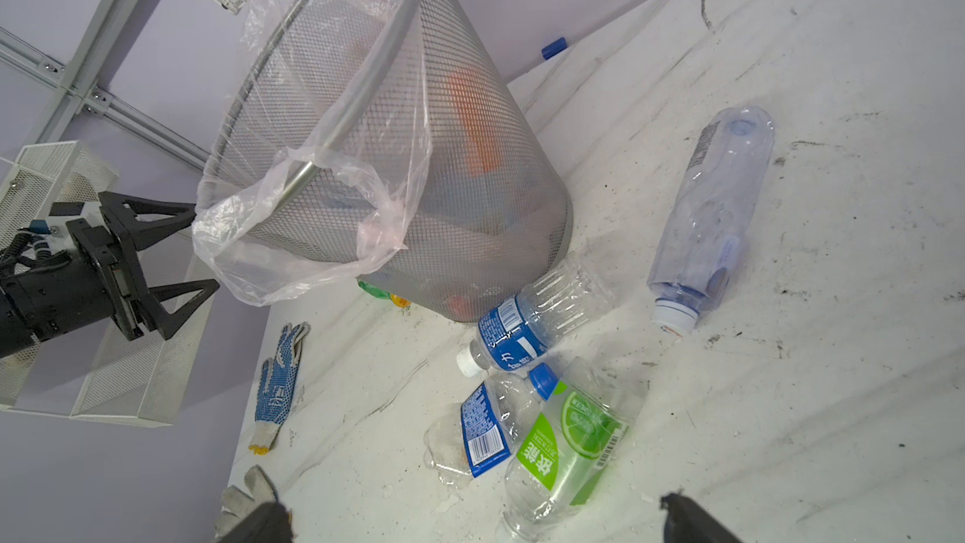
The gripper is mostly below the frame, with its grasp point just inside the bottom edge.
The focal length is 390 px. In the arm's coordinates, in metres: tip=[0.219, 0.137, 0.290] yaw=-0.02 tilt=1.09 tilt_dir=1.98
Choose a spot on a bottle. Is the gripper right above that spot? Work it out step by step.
Bottle: pixel (717, 198)
Spot straight below the gripper: (698, 509)
Gap right in the image ≈ 0.072 m
Gap up in the image ≈ 0.205 m
Image right, in the arm's axes = (cos(yaw), sin(yaw)) = (cos(-0.02), sin(-0.02)) = (1.000, -0.020)
Image up, in the arm's axes = (-sin(yaw), cos(yaw)) = (0.020, 1.000)
Move = gap right × image right + gap up × image up = 0.072 × (1.000, -0.020) + 0.205 × (0.020, 1.000) = (0.076, 0.204) m
Target = tip + move = (0.219, 0.137) + (0.076, 0.204) = (0.295, 0.341) m
Length of the move = √(0.076² + 0.204²) = 0.218 m
Lined up (within 0.02 m)? 0.218 ≥ 0.02, so no
